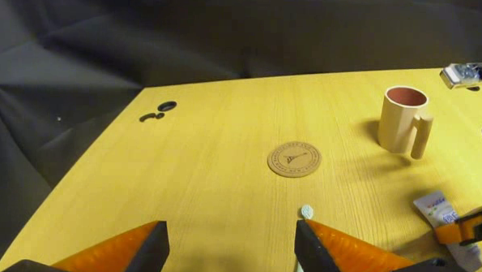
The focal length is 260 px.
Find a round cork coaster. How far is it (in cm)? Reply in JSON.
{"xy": [294, 159], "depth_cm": 40.9}
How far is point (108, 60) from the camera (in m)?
0.666
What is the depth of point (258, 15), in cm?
58.0
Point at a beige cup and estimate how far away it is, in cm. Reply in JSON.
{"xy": [406, 118], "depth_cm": 33.4}
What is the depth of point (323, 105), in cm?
54.5
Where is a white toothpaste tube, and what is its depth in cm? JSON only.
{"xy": [435, 208], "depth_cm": 24.7}
